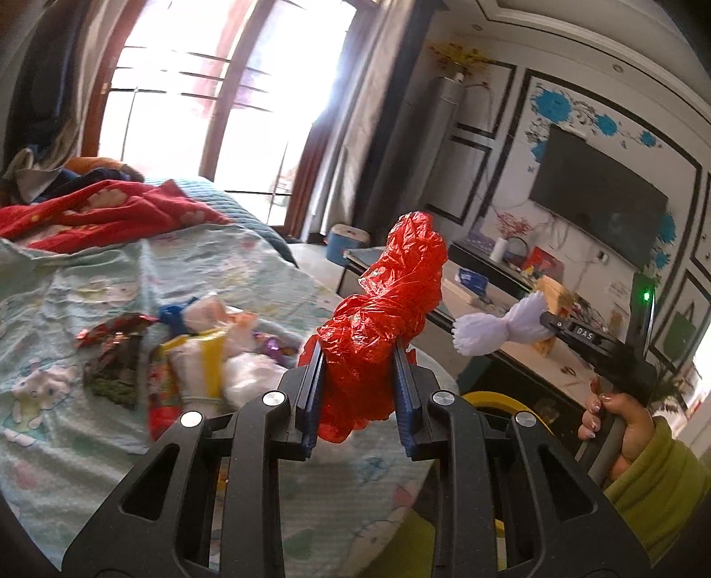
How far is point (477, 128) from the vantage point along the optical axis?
2.117m

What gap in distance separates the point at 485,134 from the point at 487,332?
255.3 cm

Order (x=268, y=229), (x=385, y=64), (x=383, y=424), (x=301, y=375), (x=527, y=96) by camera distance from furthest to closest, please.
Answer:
(x=527, y=96), (x=385, y=64), (x=268, y=229), (x=383, y=424), (x=301, y=375)

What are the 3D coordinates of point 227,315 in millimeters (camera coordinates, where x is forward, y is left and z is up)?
(258, 131, -32)

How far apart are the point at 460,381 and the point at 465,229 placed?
73.25 inches

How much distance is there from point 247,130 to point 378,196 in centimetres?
125.7

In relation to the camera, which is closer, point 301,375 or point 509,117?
point 301,375

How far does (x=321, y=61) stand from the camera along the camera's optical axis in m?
1.542

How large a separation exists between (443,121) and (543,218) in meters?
1.202

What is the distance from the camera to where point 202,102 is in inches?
46.47

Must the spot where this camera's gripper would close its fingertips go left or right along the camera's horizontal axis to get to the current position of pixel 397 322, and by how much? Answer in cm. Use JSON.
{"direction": "right", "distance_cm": 1.8}

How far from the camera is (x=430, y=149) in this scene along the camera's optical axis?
6.961 feet

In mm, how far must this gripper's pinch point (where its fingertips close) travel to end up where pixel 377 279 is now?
45

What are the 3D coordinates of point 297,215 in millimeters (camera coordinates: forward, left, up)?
(2185, 481, 565)

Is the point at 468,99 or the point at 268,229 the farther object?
the point at 468,99

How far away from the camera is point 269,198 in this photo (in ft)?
6.508

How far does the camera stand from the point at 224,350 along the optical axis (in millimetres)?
204

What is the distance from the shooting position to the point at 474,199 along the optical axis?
229.2 cm

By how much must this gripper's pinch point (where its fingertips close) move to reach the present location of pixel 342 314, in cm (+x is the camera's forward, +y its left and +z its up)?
(0.0, 0.6, 2.0)

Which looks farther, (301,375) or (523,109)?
(523,109)

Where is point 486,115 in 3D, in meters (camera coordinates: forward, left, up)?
(2.026, -1.247, 1.602)

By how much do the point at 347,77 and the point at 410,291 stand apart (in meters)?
2.235

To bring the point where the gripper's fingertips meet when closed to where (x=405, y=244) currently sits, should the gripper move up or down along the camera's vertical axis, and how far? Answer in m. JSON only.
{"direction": "up", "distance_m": 0.057}

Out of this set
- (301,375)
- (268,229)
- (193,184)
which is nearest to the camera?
(301,375)

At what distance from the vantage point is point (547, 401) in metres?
0.680

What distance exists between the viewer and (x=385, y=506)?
0.174 metres

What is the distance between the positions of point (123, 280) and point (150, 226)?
0.540 ft
